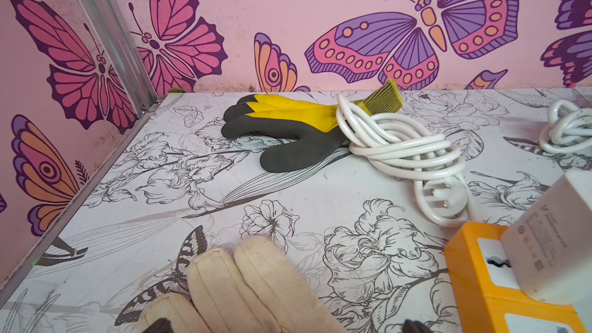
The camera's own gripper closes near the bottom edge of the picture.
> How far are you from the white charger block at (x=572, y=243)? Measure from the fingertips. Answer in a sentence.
Distance is 149 mm.
